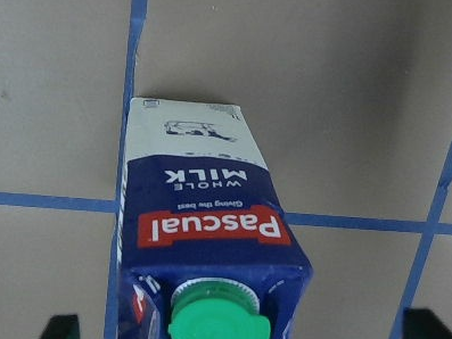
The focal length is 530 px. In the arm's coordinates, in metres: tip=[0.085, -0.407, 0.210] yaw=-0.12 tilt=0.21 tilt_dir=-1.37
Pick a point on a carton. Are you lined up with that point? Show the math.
Carton: pixel (208, 236)
Going straight down, the gripper lands at: (225, 265)
Gap right in the picture ≈ -0.005 m
Gap up in the picture ≈ 0.004 m
Picture right, in the arm's axes = (cos(yaw), sin(yaw)) = (cos(-0.12), sin(-0.12)) = (0.993, -0.120)
Picture up, in the arm's axes = (-sin(yaw), cos(yaw)) = (0.120, 0.993)
Move = gap right × picture right + gap up × picture up = -0.005 × (0.993, -0.120) + 0.004 × (0.120, 0.993) = (-0.004, 0.005) m
Goal = tip + move = (0.085, -0.407) + (-0.004, 0.005) = (0.081, -0.402) m
Length of the move = √((-0.004)² + 0.005²) = 0.006 m
Lined up (within 0.02 m)? 0.006 < 0.02, so yes
